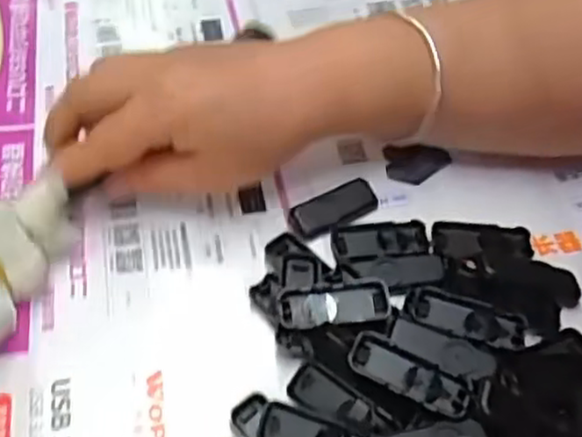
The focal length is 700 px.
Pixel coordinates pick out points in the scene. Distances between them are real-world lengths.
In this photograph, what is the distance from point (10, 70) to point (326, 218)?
0.210m

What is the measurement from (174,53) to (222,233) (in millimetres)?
92

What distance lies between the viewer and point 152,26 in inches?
17.21

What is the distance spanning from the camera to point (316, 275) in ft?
1.077

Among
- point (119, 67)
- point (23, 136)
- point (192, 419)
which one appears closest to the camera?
point (192, 419)

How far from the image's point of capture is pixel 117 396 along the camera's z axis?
0.970 ft

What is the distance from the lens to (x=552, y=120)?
36.0 centimetres

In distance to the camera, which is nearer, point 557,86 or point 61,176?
point 61,176

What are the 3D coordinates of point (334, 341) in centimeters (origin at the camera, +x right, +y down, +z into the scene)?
(1.7, 5.0, 30.1)

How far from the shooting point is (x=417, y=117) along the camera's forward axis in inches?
13.66

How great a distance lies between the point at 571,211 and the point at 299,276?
0.147 metres

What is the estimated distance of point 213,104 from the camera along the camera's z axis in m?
0.306

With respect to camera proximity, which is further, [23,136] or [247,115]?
[23,136]

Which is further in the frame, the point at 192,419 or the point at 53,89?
the point at 53,89

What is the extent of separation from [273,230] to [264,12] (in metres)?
0.174

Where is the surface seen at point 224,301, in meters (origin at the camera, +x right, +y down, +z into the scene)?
(-0.031, 0.038, 0.330)

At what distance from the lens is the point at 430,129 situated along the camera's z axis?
354 millimetres

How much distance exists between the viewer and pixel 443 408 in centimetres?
28.6

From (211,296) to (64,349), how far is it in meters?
0.070

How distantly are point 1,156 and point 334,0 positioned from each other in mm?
238

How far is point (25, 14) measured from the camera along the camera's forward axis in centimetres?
42.7

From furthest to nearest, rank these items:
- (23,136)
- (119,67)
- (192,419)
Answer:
(23,136), (119,67), (192,419)

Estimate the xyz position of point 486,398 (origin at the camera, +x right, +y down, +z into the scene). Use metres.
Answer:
(0.072, 0.066, 0.282)
